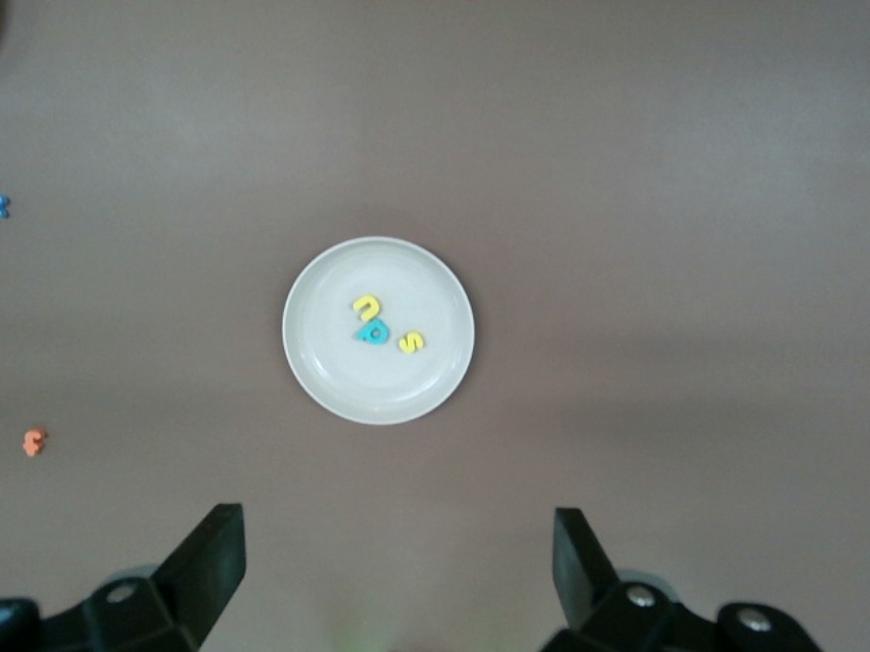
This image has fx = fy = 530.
teleop check: sideways distance from claw to the beige plate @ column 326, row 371? No need to be exact.
Answer:
11 centimeters to the left to line up with the beige plate.
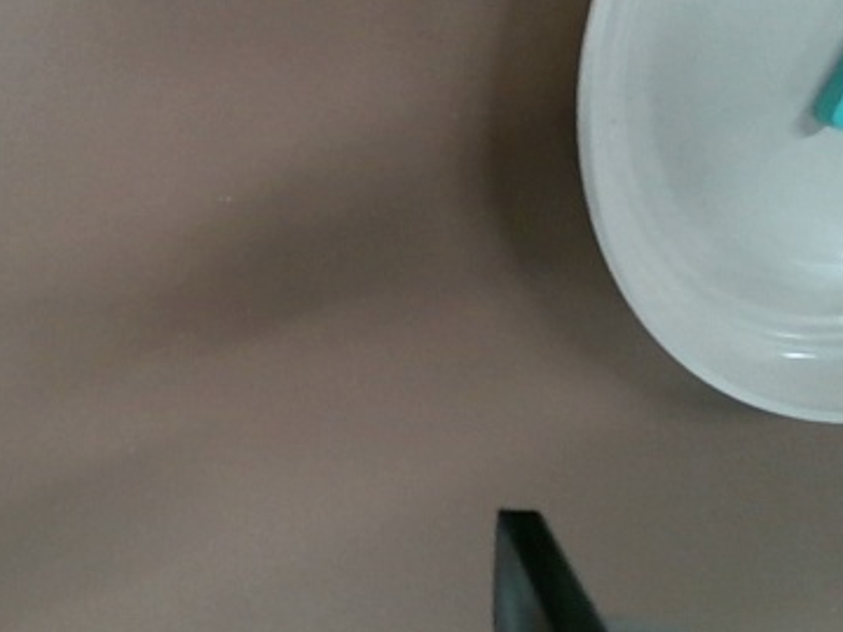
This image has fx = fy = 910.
teleop check: sideways distance from claw to the beige plate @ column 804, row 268? No need to be exact.
Answer:
15 centimeters to the right to line up with the beige plate.
